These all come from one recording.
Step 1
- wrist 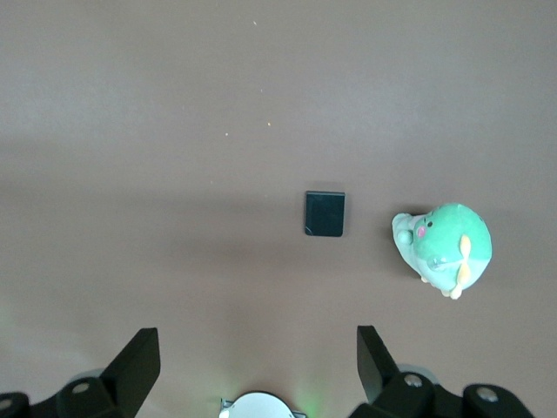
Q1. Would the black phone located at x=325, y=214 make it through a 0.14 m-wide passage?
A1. yep

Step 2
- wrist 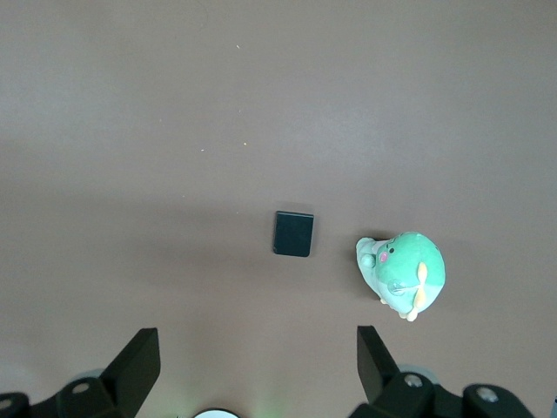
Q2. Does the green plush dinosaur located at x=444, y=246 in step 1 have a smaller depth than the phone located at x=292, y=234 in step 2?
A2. yep

